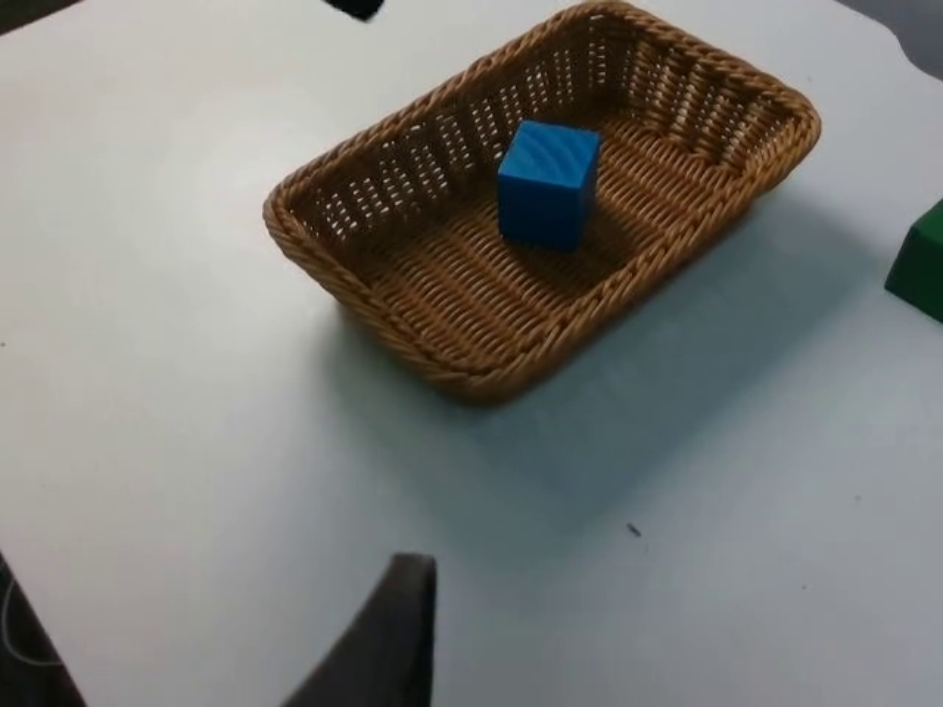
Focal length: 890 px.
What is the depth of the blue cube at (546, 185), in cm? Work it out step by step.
Actual size ≈ 7.0 cm
Edge pixels: (537, 243), (556, 125)
Size in the image = sqrt((556 - 537)^2 + (243 - 125)^2) = 120 px
Depth = focal length * actual size / size in the image = 890 * 7.0 / 120 = 51.9 cm
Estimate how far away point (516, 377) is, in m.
0.433
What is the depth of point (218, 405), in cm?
50.7
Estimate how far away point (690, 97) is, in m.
0.593
